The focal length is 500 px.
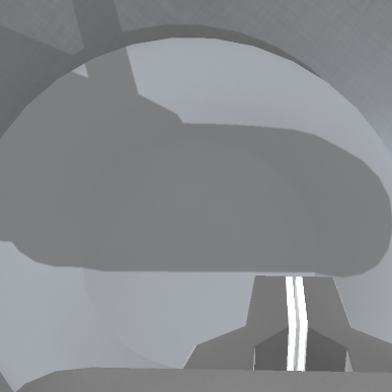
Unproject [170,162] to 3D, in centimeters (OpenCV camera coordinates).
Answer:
(-1.0, -1.4, 20.7)

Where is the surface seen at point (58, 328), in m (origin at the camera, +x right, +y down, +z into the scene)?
(-0.055, 0.054, 0.213)

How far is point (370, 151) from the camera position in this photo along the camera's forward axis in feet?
0.599

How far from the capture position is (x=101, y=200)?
0.695 feet

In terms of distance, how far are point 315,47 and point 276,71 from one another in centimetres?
2.8

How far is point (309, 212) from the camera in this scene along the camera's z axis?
7.96 inches

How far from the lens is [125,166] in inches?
8.24

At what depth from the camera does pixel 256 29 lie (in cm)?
20.1

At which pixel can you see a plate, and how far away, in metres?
(179, 209), 0.209 metres

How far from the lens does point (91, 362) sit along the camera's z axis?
0.702 ft

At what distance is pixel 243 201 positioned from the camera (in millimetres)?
205

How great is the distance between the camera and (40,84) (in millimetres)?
214
